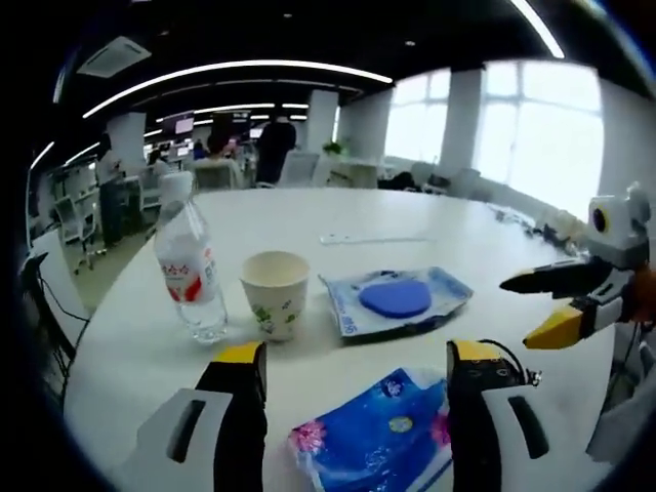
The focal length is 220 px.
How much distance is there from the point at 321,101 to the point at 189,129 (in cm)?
372.7

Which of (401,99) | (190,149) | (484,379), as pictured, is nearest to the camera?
(484,379)

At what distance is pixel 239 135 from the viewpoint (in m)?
2.50

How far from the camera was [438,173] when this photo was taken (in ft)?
9.96

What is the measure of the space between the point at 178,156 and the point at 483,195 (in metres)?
4.24

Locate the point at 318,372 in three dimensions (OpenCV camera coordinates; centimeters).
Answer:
(-3.1, 11.9, 19.2)

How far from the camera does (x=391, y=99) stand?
383.4 cm

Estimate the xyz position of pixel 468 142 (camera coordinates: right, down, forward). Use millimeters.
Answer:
(1648, -1518, 2411)

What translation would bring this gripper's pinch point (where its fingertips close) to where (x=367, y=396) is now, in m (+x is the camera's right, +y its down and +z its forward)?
(0.019, 0.080, 0.043)

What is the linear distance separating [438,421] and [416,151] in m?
4.02

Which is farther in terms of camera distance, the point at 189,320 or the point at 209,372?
the point at 189,320

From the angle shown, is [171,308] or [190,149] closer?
[171,308]

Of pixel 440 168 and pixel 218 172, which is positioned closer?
pixel 218 172

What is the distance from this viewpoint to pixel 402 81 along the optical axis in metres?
3.37

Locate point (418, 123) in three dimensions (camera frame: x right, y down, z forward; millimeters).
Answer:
(1231, -2307, 3264)

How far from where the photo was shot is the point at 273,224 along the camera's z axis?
52.6 centimetres

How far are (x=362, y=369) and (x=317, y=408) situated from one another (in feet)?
0.21

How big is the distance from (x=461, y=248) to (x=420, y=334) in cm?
35.6

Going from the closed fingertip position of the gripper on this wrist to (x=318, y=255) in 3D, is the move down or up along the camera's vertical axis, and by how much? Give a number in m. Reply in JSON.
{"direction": "up", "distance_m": 0.045}

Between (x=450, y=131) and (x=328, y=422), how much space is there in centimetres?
354.4

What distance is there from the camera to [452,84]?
7.650 feet

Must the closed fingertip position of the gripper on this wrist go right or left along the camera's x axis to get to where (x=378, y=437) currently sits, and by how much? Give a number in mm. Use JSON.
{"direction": "right", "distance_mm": 24}

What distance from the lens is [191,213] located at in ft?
0.49

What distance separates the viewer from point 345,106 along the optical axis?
18.492 ft

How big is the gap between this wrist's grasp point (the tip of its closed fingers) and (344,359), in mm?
106

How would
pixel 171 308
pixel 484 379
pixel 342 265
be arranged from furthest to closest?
1. pixel 342 265
2. pixel 171 308
3. pixel 484 379

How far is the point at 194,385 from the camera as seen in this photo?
0.14m
